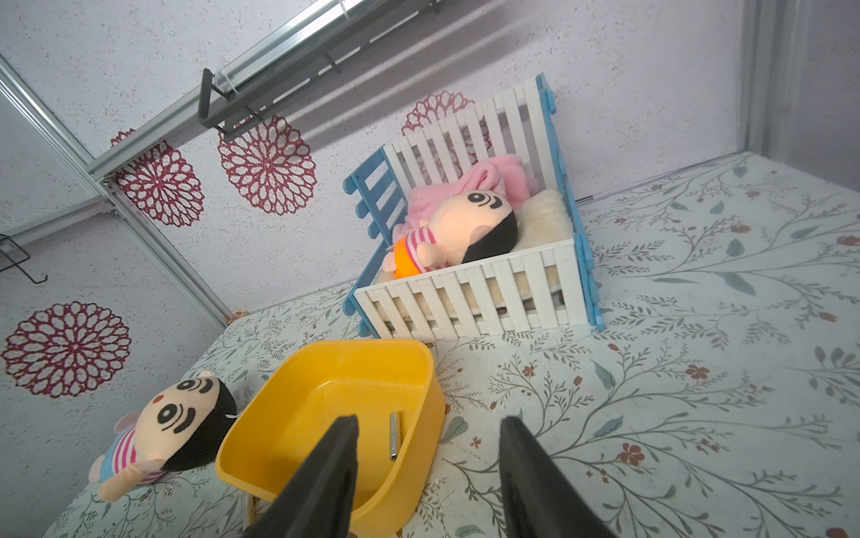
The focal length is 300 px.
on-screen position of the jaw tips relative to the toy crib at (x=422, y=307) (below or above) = below
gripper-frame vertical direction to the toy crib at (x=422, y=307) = down
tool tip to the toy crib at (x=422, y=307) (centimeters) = 29.5
